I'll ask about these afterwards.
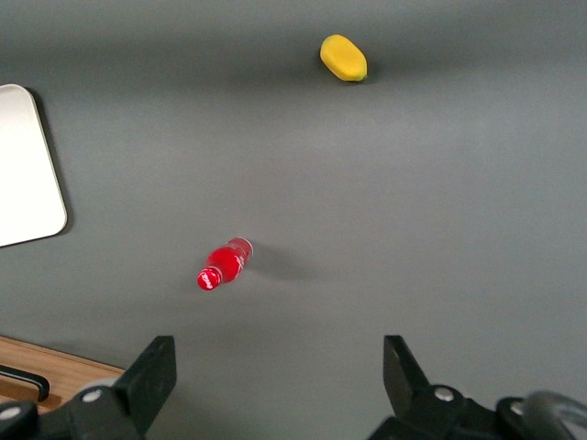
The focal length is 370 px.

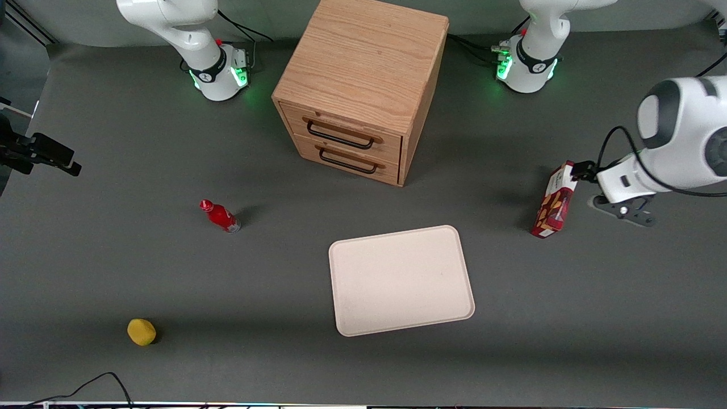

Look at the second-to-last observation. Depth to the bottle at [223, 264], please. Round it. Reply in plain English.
Looks like 49 centimeters.

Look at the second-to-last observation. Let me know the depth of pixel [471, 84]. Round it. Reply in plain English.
I'd estimate 57 centimeters.

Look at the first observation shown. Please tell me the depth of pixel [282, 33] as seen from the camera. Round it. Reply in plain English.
Roughly 57 centimeters from the viewpoint.

